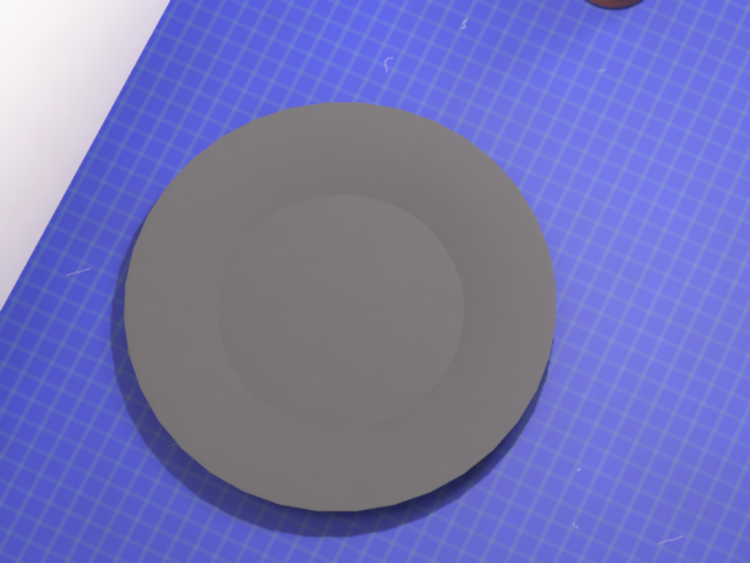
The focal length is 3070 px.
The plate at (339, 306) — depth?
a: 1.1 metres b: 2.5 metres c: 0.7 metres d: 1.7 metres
d
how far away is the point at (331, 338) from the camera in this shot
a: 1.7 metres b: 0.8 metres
a
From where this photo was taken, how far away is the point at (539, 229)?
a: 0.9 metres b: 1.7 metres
b
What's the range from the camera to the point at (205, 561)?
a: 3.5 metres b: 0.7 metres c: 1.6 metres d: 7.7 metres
c
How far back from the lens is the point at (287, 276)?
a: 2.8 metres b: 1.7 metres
b
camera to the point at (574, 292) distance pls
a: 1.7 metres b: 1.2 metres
a
